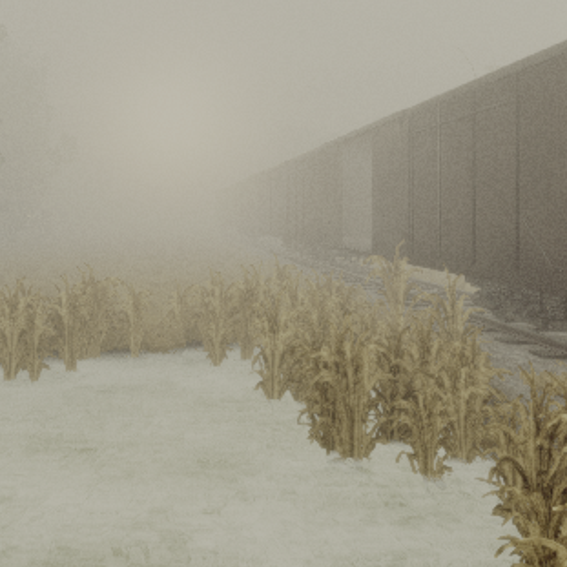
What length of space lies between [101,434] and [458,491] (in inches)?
196

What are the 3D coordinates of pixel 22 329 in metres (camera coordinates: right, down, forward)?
(-4.76, 0.80, 10.26)

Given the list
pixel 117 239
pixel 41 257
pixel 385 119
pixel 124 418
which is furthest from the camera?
pixel 117 239

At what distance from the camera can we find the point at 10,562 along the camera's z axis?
589 cm

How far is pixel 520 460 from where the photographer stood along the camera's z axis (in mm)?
6466

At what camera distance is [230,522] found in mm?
6824

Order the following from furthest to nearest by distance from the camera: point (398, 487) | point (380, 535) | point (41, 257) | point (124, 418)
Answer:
point (41, 257) > point (124, 418) > point (398, 487) > point (380, 535)

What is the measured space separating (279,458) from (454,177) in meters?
6.64

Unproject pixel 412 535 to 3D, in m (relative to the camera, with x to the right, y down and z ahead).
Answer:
(1.31, 2.60, 6.76)

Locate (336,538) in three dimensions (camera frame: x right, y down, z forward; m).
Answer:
(0.50, 2.63, 6.62)

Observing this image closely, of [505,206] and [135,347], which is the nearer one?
[505,206]

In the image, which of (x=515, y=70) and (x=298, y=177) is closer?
(x=515, y=70)

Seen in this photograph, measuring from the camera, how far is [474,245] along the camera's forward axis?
37.1 feet

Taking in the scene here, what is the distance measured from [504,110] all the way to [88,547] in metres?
8.99

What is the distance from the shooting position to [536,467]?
5864 millimetres

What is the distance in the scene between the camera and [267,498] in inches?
290

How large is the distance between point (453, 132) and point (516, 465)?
761cm

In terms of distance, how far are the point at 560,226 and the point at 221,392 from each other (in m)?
6.13

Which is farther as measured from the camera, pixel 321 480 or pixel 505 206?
pixel 505 206

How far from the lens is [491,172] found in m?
10.6

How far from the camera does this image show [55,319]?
36.2 ft
